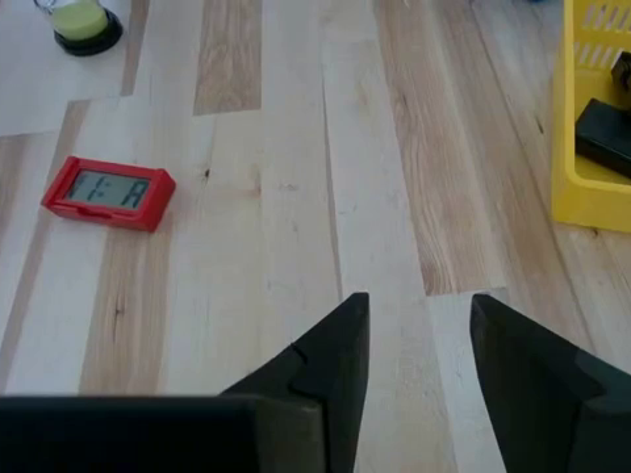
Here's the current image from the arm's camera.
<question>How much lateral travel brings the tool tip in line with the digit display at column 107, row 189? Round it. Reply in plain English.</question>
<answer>Probably 17 cm left.</answer>
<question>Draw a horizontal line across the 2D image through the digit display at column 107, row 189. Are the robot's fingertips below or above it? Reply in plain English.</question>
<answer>In the 2D image, the robot's fingertips are below the digit display at column 107, row 189.</answer>
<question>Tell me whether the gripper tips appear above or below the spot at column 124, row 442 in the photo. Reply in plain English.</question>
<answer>In the photo, the gripper tips are above the spot at column 124, row 442.</answer>
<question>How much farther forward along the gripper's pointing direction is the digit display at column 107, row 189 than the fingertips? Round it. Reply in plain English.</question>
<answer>The digit display at column 107, row 189: 15 cm.</answer>
